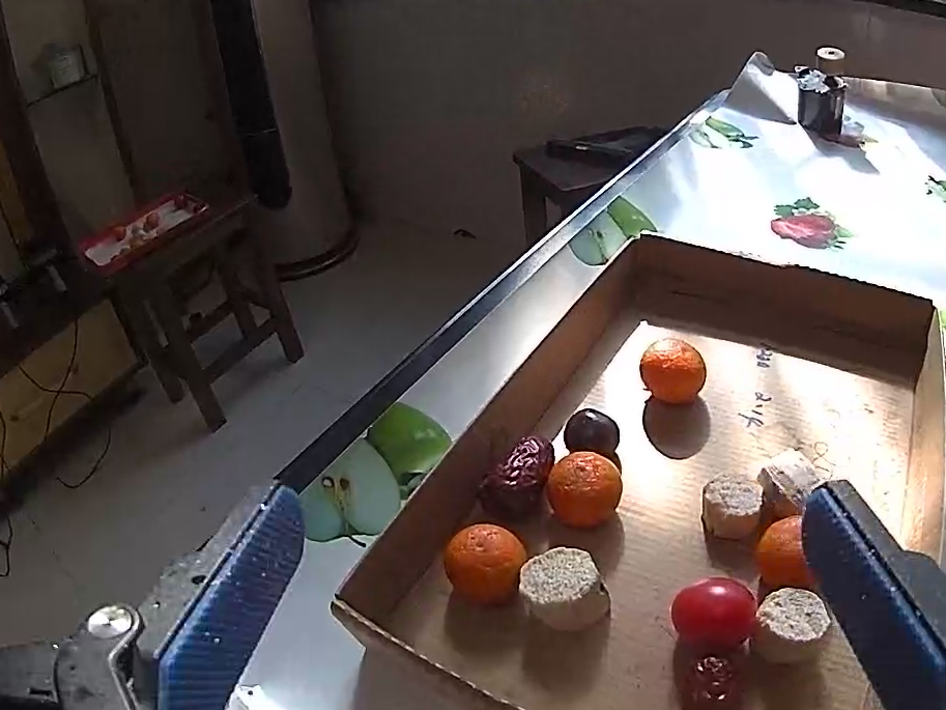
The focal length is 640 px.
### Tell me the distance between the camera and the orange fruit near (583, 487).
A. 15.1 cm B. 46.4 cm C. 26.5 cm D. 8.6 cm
C.

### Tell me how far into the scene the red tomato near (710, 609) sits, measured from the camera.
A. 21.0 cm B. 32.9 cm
A.

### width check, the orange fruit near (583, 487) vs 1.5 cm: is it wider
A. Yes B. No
A.

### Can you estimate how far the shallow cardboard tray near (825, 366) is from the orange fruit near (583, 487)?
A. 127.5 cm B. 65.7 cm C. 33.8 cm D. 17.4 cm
D.

